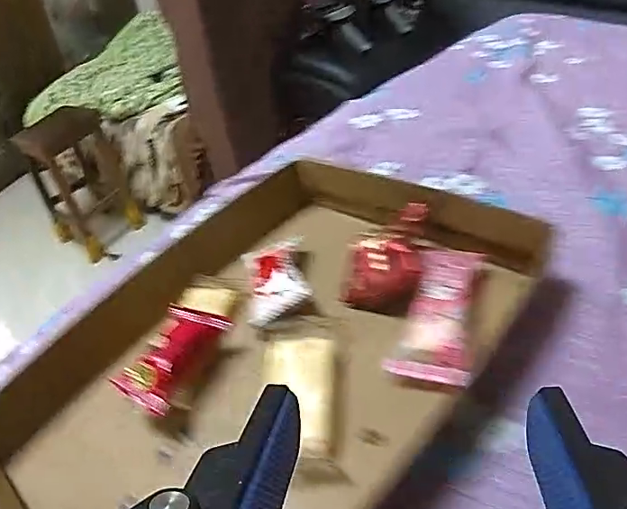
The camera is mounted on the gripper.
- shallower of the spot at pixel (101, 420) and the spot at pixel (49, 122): spot at pixel (101, 420)
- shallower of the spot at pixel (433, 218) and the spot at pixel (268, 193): spot at pixel (433, 218)
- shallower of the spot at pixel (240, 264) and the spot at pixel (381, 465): spot at pixel (381, 465)
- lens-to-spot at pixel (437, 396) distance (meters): 0.259
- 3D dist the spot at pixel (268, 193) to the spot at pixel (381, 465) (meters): 0.220
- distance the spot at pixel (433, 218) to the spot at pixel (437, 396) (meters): 0.124
